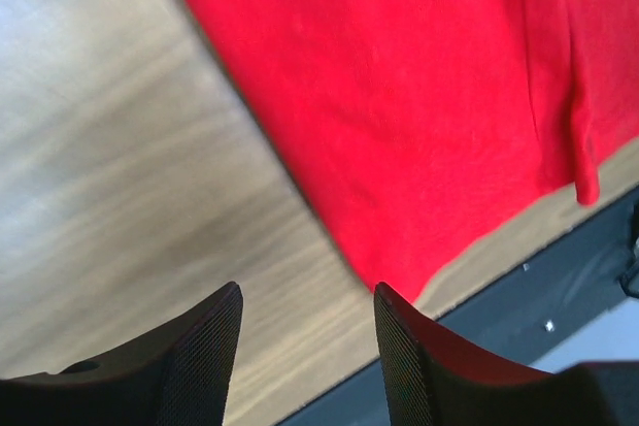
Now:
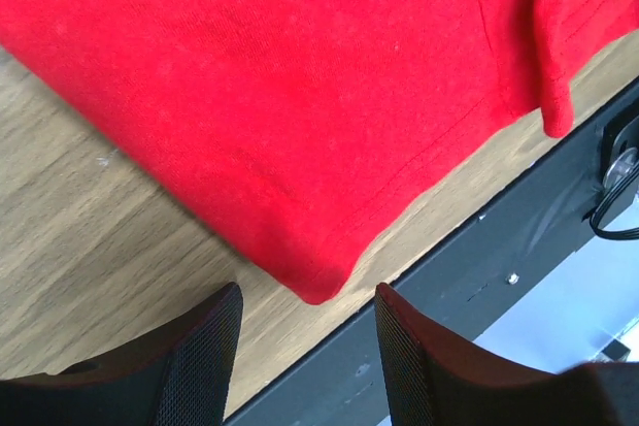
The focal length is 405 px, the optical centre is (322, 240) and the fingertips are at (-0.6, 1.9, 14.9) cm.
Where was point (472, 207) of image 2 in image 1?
[518, 257]
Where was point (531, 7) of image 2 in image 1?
[569, 113]
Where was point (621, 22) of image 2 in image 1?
out of view
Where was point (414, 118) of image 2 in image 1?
[482, 183]
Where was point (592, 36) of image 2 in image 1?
[616, 134]
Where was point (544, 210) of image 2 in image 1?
[580, 269]
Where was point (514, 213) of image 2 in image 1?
[553, 267]
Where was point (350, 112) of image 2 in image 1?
[437, 176]
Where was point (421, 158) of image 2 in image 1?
[483, 213]
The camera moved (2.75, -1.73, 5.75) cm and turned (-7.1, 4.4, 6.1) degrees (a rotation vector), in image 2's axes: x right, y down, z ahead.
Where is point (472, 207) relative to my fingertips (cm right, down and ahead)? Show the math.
In image 1: (518, 257)
Lens distortion: small
With the camera's turn undone = (518, 257) rotated by (7.1, -4.4, -6.1) degrees = (480, 188)
Parallax in y = 188 - 207 = -19 px
Pixels from centre = 188 - 240 = -52 px
Depth = (focal length * move down - pixels from centre * move ahead) / parallax = (405 * (-1.73) - (-52) * 5.75) / (-19) = (-700.65 - (-299)) / (-19) = -401.65 / (-19) = 21.1 cm
Right of the camera = (x - centre x) * depth / focal length = (472 - 322) * 21.1 / 405 = 7.8 cm
Down from the camera = (y - centre y) * depth / focal length = (207 - 240) * 21.1 / 405 = -1.7 cm
From the fingertips = (right, down, depth) - fingertips = (7.8, -1.7, 21.1) - (-0.6, 1.9, 14.9) = (8.4, -3.6, 6.2) cm
If I closed now, would that point be between the fingertips? no
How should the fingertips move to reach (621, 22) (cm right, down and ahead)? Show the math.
In image 1: out of view, so can't triangulate
Depth ~ 17.0 cm
Right of the camera ~ 12.7 cm
Down from the camera ~ -9.3 cm
From the fingertips = (right, down, depth) - fingertips = (12.7, -9.3, 17.0) - (-0.6, 1.9, 14.9) = (13.3, -11.2, 2.1) cm
If I closed now, would that point be between the fingertips? no
